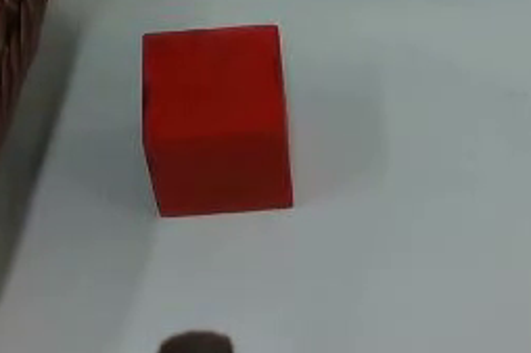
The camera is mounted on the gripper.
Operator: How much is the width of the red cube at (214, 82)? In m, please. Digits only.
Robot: 0.048
